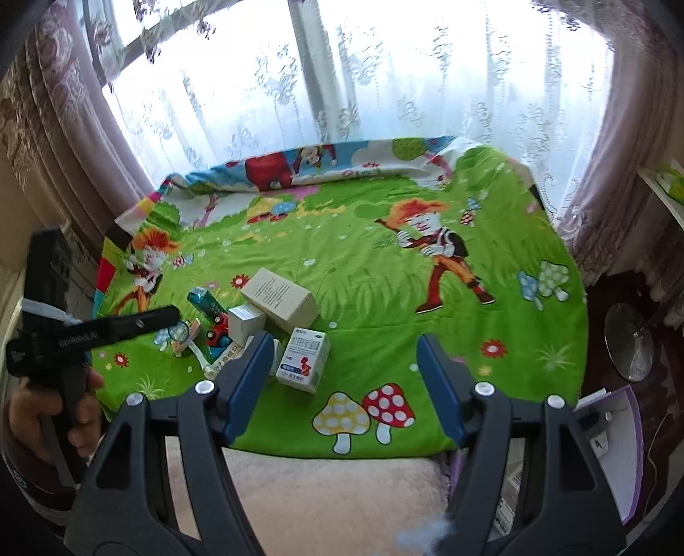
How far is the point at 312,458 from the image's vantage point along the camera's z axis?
0.235 m

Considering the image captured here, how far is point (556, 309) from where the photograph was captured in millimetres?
276

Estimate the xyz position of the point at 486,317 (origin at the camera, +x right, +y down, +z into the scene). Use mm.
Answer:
(190, 68, 315)

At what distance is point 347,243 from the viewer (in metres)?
0.450

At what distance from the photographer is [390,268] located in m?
0.398

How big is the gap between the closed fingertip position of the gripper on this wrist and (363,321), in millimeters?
221

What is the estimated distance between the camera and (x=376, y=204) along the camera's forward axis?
0.516 metres

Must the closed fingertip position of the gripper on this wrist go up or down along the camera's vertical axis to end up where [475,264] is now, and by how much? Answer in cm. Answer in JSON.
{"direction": "up", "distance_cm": 4.1}

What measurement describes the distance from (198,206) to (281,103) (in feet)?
1.206

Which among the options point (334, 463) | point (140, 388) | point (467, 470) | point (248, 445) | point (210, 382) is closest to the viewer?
point (467, 470)

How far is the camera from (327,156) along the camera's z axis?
0.614 m

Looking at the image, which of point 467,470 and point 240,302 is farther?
point 240,302

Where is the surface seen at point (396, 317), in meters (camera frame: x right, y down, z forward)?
(0.066, 0.067, 0.342)

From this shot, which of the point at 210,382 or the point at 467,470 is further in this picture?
the point at 210,382

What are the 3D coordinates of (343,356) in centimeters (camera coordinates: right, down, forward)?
(-0.3, 11.2, 31.7)

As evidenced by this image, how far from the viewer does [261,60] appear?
50.7 centimetres

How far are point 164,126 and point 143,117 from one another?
9.5 cm

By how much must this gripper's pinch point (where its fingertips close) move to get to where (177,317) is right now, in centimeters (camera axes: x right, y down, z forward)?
(-13.8, 0.4, 5.0)

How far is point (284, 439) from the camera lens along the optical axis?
0.252 metres

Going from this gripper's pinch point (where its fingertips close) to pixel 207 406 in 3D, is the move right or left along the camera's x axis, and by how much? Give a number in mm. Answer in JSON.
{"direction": "left", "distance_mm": 44}

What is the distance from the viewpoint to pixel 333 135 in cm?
63.3

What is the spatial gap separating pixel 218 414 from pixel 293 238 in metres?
0.433

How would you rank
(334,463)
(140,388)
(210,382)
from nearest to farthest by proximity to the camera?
(210,382)
(334,463)
(140,388)

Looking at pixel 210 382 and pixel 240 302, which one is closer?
pixel 210 382

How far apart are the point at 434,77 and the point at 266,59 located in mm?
435

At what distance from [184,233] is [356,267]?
1.500ft

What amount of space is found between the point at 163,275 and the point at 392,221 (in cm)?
49.2
